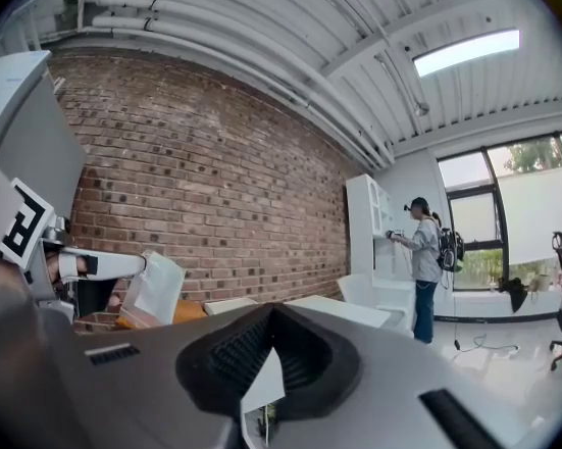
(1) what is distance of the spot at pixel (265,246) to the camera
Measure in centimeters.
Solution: Approx. 100 cm
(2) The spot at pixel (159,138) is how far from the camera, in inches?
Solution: Approx. 26 in
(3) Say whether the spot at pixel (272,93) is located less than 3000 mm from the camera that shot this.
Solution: Yes
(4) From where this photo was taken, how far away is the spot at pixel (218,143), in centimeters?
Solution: Approx. 87 cm
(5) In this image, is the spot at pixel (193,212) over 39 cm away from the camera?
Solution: Yes
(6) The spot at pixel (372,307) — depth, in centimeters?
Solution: Approx. 115 cm
